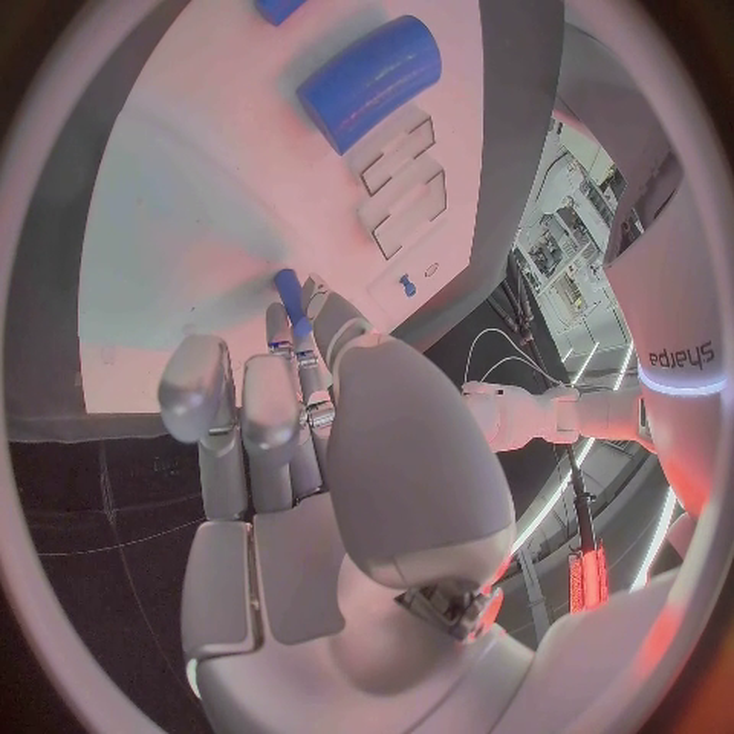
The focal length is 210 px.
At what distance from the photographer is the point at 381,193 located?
12.1 centimetres

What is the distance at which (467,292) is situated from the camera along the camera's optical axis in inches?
18.06

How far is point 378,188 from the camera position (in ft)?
0.38

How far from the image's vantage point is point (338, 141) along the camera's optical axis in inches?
2.68

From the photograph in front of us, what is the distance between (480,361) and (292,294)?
2.380 feet

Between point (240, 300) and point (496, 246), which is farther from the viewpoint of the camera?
point (496, 246)

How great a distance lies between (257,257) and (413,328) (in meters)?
0.37

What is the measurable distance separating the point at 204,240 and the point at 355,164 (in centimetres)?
9.9

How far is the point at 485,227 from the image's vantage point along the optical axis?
0.829 ft

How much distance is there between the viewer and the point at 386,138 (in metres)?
0.10

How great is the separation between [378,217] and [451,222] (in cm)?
12.6

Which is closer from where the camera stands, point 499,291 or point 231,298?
point 231,298

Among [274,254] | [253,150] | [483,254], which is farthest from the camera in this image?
[483,254]

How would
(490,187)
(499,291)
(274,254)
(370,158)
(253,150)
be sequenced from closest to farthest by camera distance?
(253,150), (370,158), (274,254), (490,187), (499,291)

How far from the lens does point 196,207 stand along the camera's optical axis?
2.98 inches

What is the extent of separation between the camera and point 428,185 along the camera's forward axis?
0.413 ft

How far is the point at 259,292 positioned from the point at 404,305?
22.1cm

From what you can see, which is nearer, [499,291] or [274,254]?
[274,254]

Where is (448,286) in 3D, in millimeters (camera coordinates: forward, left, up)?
(363, -170, 121)

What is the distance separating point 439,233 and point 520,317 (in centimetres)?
65.0

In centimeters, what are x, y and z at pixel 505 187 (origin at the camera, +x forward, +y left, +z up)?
(19.6, -19.6, 19.3)

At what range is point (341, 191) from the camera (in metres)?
0.12

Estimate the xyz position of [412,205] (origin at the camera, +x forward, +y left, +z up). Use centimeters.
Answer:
(13.5, -3.9, 9.7)
